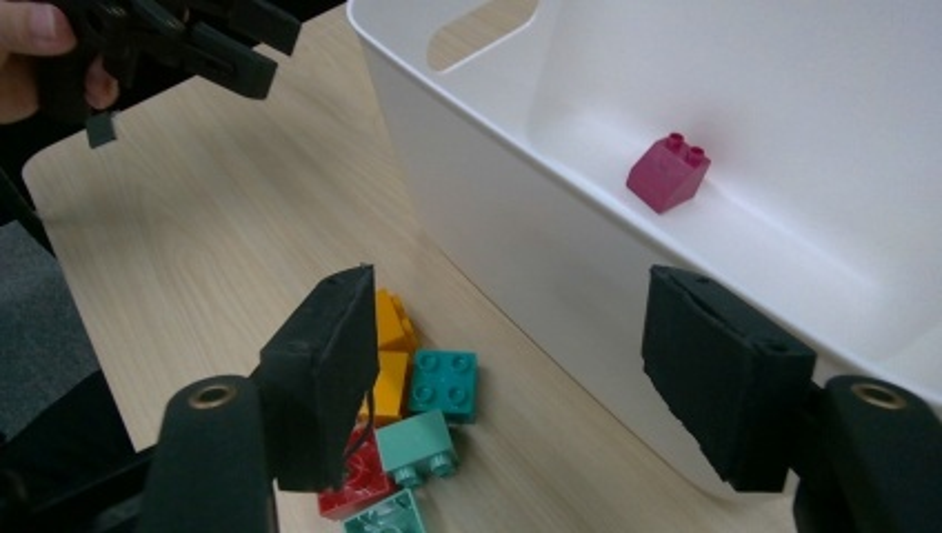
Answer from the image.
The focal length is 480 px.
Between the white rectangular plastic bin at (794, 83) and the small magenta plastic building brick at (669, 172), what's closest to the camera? white rectangular plastic bin
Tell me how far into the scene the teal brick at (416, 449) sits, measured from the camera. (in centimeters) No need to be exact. 21
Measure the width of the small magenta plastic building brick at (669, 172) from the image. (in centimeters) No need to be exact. 4
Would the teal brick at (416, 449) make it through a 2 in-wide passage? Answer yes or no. Yes
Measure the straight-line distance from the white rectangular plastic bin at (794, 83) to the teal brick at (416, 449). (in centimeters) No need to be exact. 26
